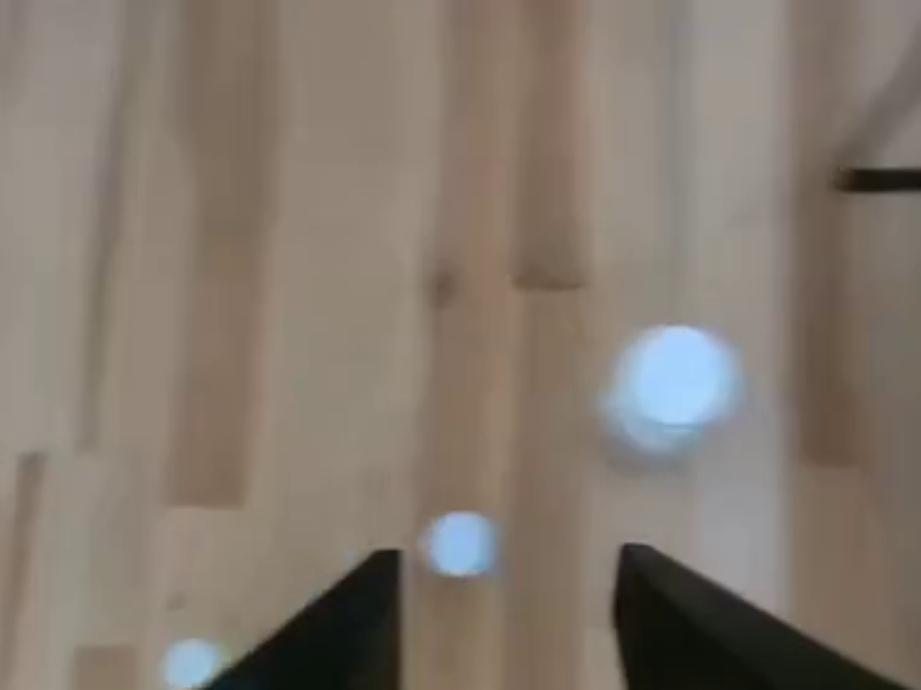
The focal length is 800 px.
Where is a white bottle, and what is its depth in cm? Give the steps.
Position in the image: (674, 389)
Endpoints: (654, 454), (693, 328)
Apparent span = sqrt((693 - 654)^2 + (454 - 328)^2) = 132 px
Physical span ≈ 5.4 cm
Distance = focal length * physical span / apparent span = 800 * 5.4 / 132 = 32.7 cm
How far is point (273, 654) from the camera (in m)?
0.073
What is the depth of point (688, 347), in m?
0.304
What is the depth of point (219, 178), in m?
0.446
